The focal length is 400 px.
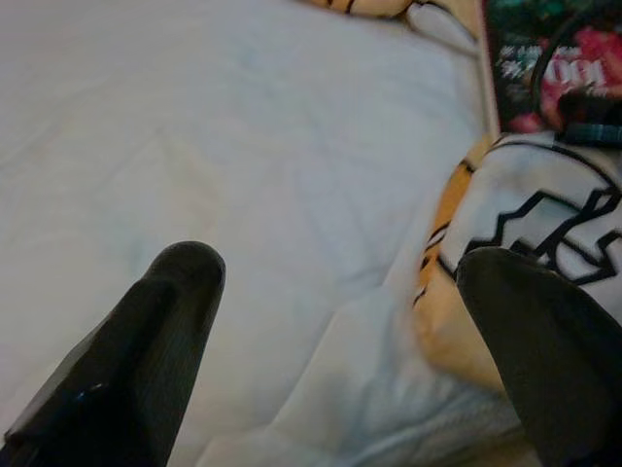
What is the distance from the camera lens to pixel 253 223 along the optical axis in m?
0.286

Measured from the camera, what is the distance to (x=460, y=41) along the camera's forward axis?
371 millimetres

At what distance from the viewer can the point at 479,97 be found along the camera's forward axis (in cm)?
33.9

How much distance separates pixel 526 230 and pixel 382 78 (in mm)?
201

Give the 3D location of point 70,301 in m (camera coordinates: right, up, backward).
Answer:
(-0.160, -0.042, -0.256)

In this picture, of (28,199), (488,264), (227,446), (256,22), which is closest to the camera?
(488,264)

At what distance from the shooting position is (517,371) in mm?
81

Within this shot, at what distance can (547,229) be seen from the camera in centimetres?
25.1

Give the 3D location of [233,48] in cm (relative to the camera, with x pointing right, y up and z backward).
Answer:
(-8.7, 20.4, -42.2)

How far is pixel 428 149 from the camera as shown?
31.4cm

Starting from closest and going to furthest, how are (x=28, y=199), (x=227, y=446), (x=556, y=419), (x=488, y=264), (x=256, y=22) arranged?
(x=556, y=419), (x=488, y=264), (x=227, y=446), (x=28, y=199), (x=256, y=22)

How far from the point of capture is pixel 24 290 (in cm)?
26.2

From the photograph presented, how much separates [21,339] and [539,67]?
0.425m

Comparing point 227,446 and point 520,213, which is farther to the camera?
point 520,213

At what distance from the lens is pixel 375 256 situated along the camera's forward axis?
269 mm

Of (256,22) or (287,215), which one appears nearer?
(287,215)

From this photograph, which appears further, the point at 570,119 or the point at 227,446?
the point at 570,119

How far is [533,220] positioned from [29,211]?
36.6 centimetres

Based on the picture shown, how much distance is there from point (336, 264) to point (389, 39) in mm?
268

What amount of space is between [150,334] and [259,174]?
259mm

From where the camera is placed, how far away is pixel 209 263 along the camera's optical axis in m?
0.093

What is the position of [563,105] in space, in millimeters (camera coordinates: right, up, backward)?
(188, 99, -294)

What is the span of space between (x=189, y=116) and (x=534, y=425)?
1.174 feet
